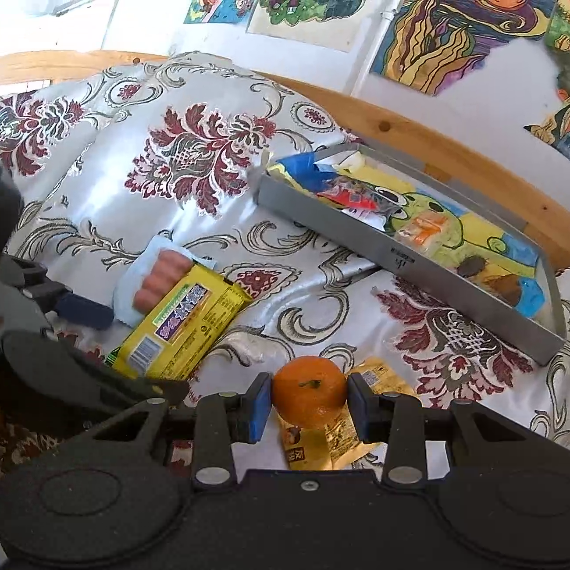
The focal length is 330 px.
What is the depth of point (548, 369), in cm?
24.6
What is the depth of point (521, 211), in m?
0.420
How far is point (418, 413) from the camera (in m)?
0.085
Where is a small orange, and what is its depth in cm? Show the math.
Position in the image: (309, 388)
Edge pixels: (309, 356), (309, 428)
Size in pixels = 428 − 356 = 72 px
Physical size ≈ 3.2 cm
Depth = focal length × physical size / size in pixels = 330 × 3.2 / 72 = 14.7 cm
